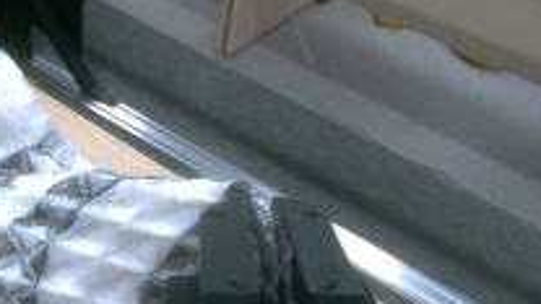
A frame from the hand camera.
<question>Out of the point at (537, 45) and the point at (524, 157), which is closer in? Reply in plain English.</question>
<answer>When the point at (537, 45) and the point at (524, 157) are compared by distance to the camera, the closer is the point at (537, 45).</answer>
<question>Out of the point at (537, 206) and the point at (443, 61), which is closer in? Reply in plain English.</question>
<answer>When the point at (537, 206) and the point at (443, 61) are compared by distance to the camera, the closer is the point at (537, 206).</answer>
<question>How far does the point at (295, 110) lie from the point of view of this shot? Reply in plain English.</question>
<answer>The range from the camera to the point at (295, 110) is 1.72 m.</answer>
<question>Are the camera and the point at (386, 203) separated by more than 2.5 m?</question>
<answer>No.</answer>
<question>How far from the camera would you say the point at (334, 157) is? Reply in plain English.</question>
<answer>The camera is separated from the point at (334, 157) by 1.60 m.</answer>
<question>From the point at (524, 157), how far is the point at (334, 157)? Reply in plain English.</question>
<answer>Measured point to point, the point at (524, 157) and the point at (334, 157) are 0.60 m apart.</answer>
